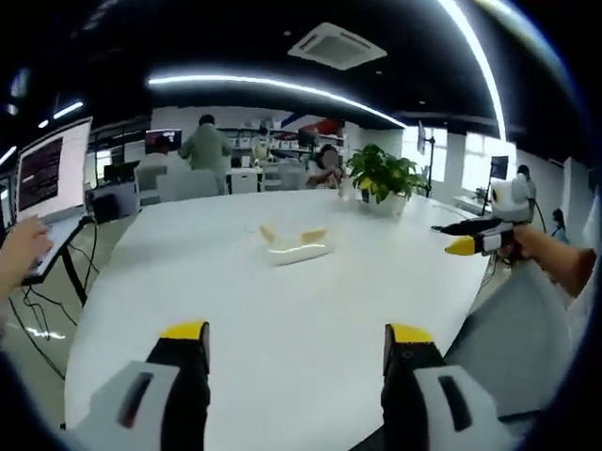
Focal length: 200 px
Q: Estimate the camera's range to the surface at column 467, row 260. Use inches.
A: approximately 18.3 in
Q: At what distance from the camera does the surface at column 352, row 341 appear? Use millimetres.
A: approximately 242 mm
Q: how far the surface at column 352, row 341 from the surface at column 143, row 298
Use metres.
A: approximately 0.369 m
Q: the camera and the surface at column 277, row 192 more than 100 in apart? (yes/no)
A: no
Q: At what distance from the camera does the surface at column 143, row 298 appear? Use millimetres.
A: approximately 275 mm
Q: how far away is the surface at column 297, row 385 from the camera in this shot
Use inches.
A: approximately 7.0 in
